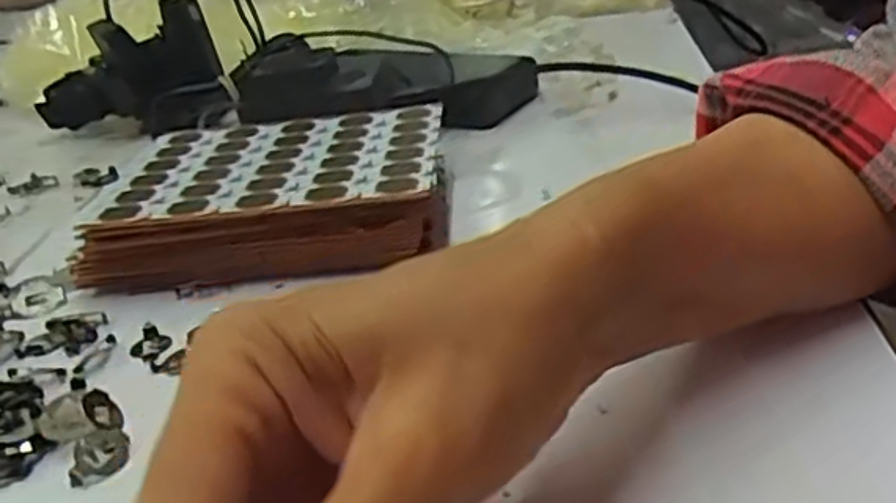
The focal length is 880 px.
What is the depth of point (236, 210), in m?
0.399
